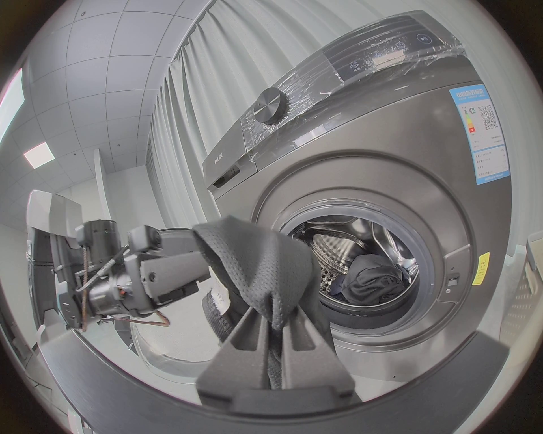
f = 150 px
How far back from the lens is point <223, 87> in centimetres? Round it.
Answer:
89
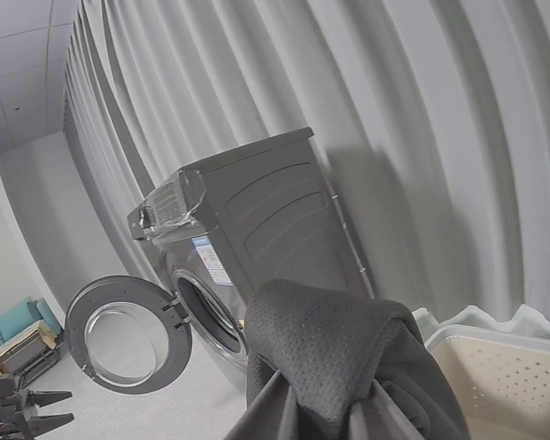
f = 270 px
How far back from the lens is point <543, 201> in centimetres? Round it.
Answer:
49
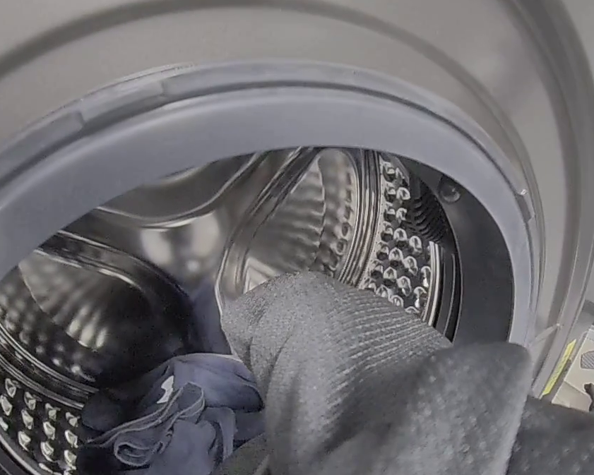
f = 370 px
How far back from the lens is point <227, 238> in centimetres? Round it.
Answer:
41
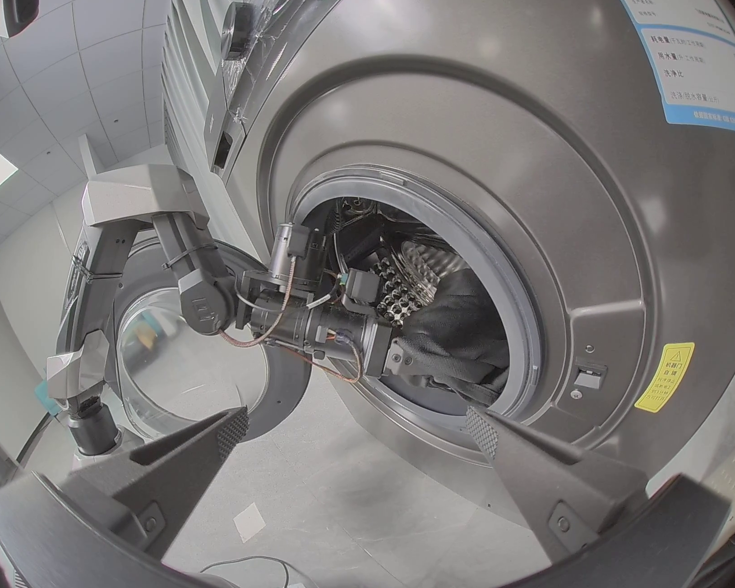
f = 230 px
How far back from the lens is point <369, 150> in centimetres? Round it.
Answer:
15
